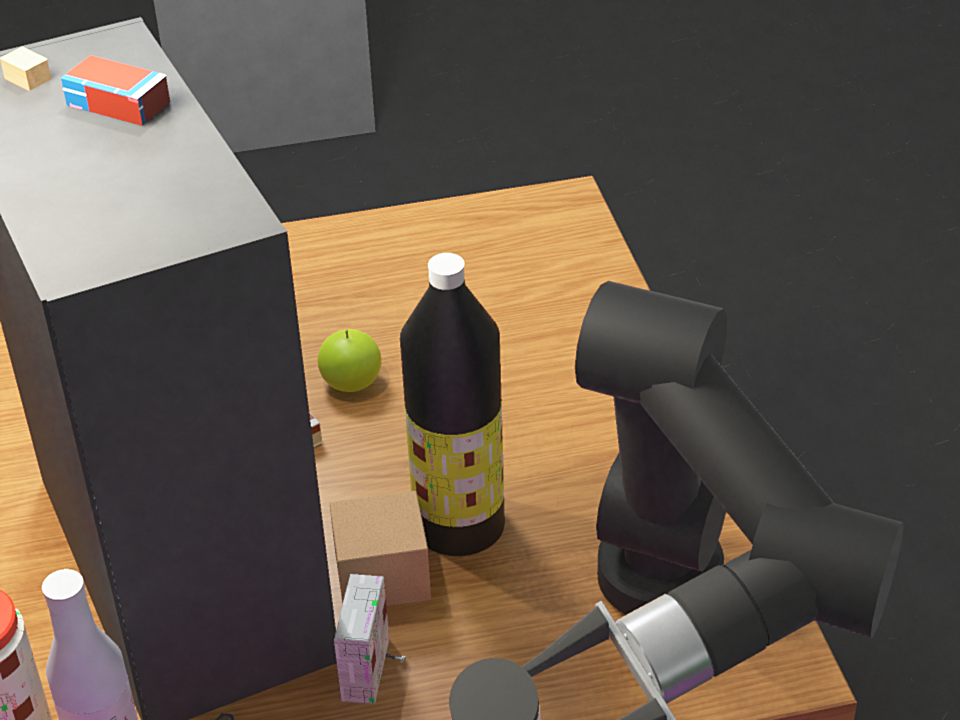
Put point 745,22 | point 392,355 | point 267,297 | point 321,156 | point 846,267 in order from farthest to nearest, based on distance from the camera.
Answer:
1. point 745,22
2. point 321,156
3. point 846,267
4. point 392,355
5. point 267,297

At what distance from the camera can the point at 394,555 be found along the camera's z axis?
1.535 meters

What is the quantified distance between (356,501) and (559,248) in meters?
0.525

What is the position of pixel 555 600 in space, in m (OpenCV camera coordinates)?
(0.069, 0.220, 1.577)

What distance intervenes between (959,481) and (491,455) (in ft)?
4.520

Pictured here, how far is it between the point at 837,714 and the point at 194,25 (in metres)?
2.216

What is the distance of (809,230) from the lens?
323.9 centimetres

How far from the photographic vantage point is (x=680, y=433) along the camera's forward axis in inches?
51.33

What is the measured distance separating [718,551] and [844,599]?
34.2 centimetres

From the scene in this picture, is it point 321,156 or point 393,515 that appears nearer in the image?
point 393,515

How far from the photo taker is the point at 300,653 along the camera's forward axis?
1.498 m

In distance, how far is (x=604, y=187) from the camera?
11.047 feet

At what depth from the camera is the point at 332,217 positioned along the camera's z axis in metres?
2.053

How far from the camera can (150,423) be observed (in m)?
1.273

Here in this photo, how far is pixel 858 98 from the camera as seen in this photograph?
3.592m

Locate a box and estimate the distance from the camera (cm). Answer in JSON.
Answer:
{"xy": [116, 90], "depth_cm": 133.2}

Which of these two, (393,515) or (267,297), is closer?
(267,297)

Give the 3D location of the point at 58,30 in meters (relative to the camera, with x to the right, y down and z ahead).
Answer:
(-0.958, -0.749, 3.910)
